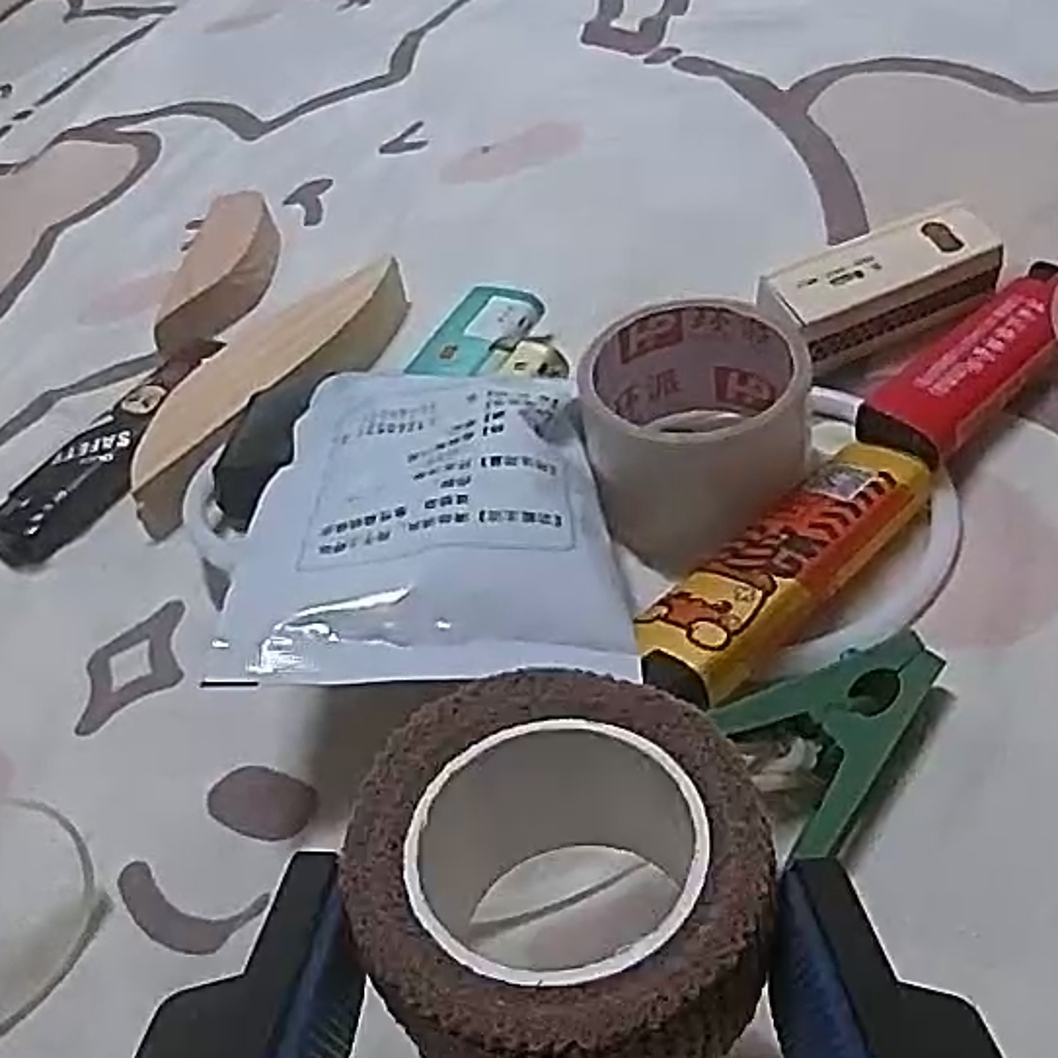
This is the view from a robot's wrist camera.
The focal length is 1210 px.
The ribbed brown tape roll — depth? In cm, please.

9.8 centimeters

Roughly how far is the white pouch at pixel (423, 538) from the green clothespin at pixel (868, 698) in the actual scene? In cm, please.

7.5 centimeters

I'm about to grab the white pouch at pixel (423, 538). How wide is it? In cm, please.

6.0 centimeters

